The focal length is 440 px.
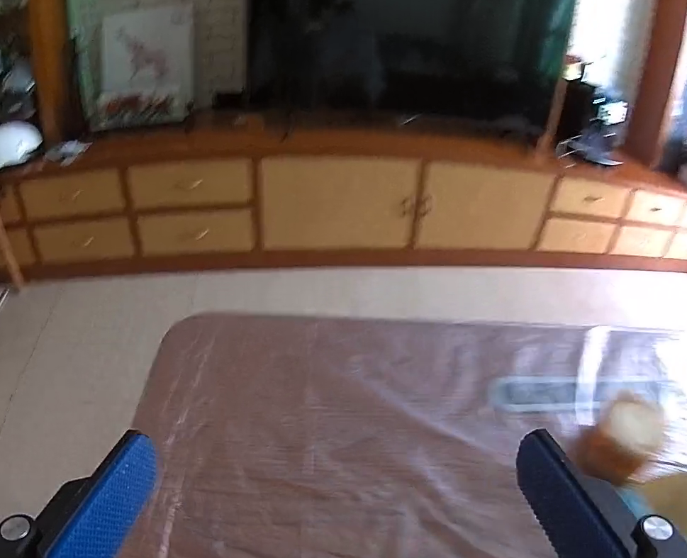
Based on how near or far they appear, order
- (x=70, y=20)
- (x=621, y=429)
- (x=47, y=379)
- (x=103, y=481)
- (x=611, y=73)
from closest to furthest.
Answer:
(x=103, y=481) < (x=621, y=429) < (x=47, y=379) < (x=70, y=20) < (x=611, y=73)

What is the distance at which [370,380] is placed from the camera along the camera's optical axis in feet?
0.853

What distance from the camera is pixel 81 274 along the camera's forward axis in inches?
60.48

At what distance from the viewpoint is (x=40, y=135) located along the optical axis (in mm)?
1400

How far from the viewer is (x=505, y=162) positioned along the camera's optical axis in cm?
152.5

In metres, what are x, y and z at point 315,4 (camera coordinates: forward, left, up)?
(1.270, 0.087, 0.934)

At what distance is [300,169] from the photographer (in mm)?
1445

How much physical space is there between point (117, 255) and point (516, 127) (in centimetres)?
167.3

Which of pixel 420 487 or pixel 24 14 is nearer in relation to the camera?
pixel 420 487

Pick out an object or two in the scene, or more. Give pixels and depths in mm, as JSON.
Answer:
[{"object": "TV", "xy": [403, 33], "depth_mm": 1375}, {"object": "brown paper cup", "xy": [627, 437], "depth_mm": 195}, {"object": "long cabinet", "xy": [339, 203], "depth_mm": 1544}, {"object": "plastic-covered wooden table", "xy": [311, 494], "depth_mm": 196}]

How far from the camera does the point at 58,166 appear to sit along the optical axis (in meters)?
1.285

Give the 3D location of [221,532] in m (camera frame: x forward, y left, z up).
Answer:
(0.173, 0.057, -0.117)

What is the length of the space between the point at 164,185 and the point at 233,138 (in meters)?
0.291

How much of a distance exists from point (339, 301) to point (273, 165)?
1.718 ft

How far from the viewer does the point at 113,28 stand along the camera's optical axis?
1.430 metres

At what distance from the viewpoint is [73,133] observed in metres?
1.476

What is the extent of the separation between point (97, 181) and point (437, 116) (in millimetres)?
1287

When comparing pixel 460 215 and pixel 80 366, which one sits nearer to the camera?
pixel 80 366
